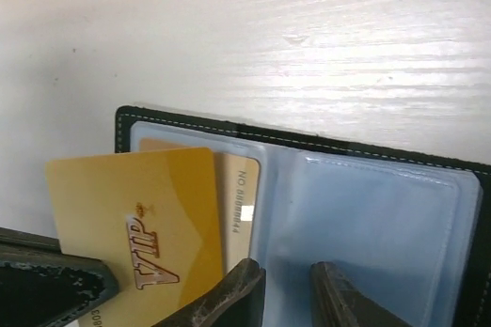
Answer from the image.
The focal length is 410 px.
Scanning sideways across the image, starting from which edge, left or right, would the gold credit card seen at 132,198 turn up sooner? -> left
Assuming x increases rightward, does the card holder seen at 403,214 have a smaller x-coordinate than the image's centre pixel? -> no
